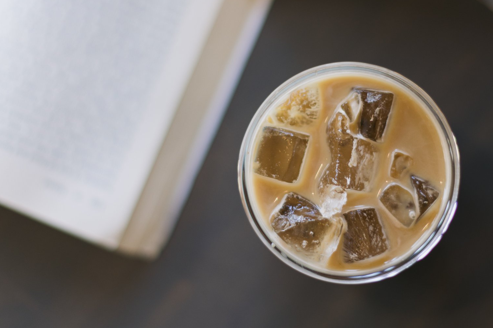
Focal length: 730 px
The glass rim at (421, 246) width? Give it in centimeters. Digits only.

8.3

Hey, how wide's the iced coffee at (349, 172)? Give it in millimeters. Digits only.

79

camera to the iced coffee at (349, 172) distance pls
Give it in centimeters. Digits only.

26.1

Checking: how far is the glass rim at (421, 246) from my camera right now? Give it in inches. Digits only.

10.5

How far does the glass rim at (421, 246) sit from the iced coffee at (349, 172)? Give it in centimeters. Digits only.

3.9

